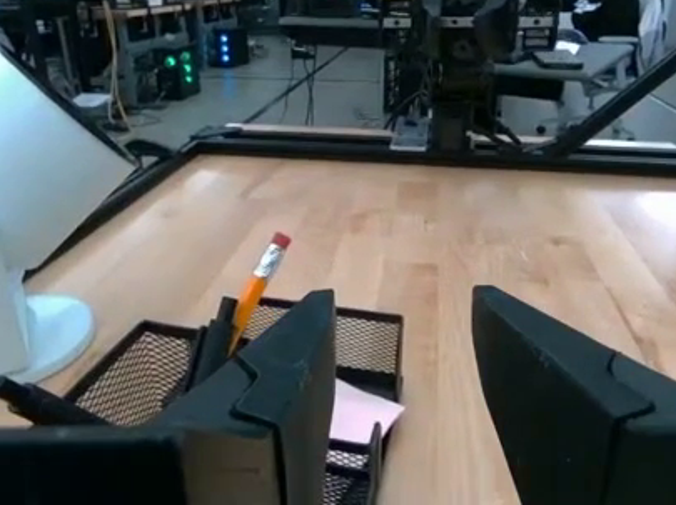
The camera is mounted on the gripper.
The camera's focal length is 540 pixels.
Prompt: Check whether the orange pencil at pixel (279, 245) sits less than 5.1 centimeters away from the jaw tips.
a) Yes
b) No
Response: b

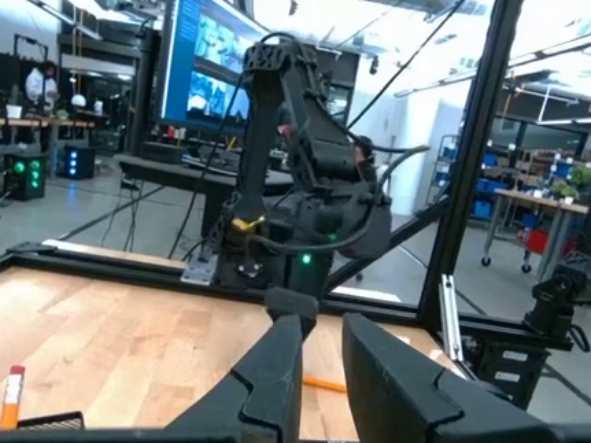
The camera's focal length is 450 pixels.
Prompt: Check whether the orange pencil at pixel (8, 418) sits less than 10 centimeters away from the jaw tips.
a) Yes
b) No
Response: b

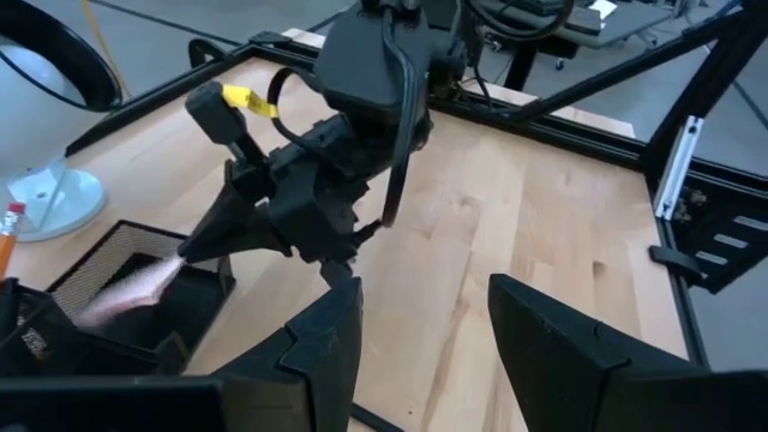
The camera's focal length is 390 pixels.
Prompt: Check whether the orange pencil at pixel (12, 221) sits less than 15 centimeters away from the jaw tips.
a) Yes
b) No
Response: b

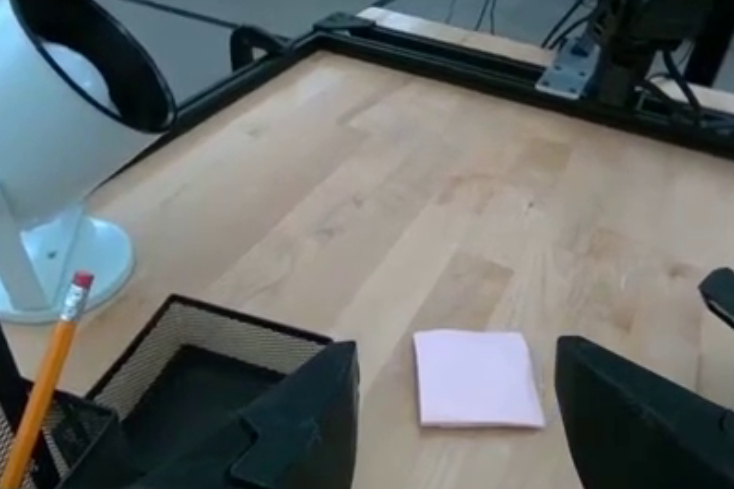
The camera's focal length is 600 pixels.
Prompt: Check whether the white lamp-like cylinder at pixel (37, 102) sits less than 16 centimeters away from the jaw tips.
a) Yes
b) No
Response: b

